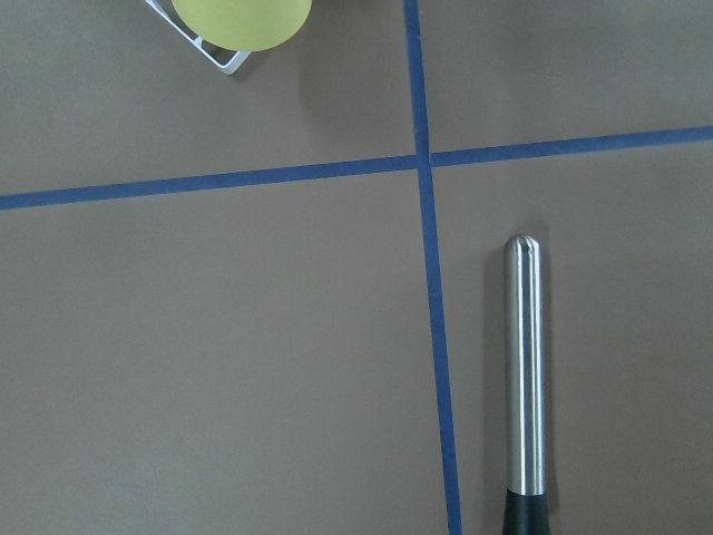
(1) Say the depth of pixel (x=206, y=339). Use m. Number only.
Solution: 0.365
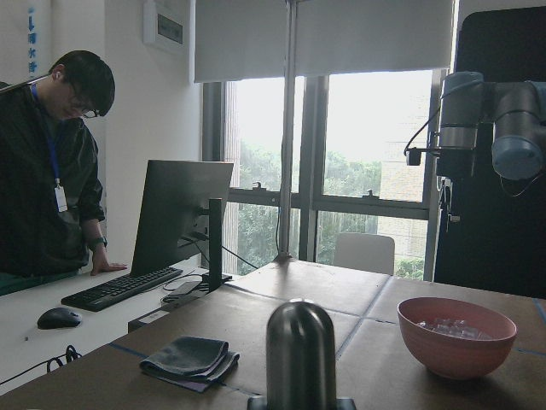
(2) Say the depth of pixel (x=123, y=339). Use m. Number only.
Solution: 0.789
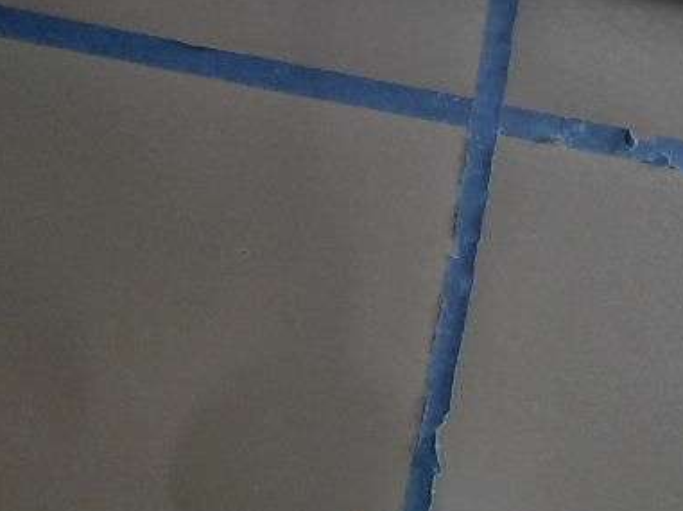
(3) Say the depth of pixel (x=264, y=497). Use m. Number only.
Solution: 0.259
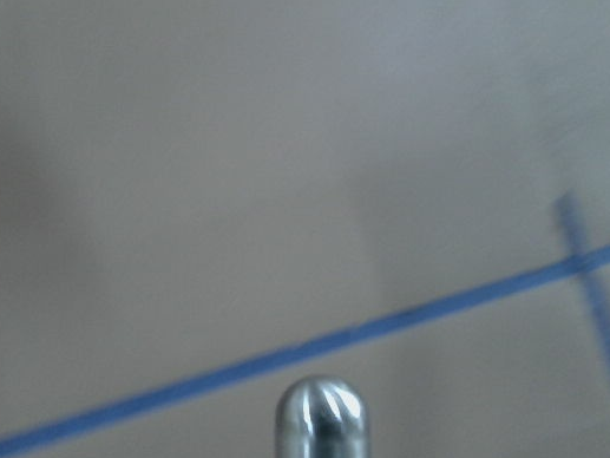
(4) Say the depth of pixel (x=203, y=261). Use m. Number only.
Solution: 0.246
